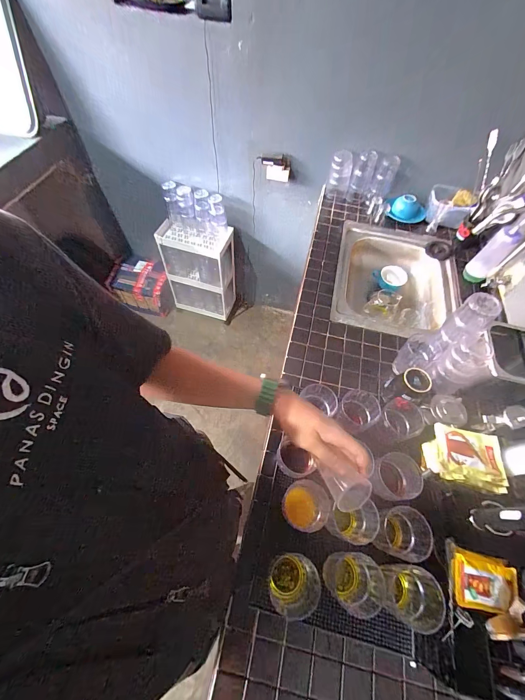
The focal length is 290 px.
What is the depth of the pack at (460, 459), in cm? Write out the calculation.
Edges: (421, 448), (505, 467)
Actual span ~ 16.6 cm
Span in the image = sqrt((505 - 421)**2 + (467 - 448)**2) = 86 px
Depth = focal length * actual span / span in the image = 290 * 16.6 / 86 = 56.0 cm
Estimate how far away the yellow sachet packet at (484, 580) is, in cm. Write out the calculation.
Edges: (451, 582), (517, 582)
Actual span ~ 10.5 cm
Span in the image = 517 - 451 = 66 px
Depth = focal length * actual span / span in the image = 290 * 10.5 / 66 = 46.1 cm
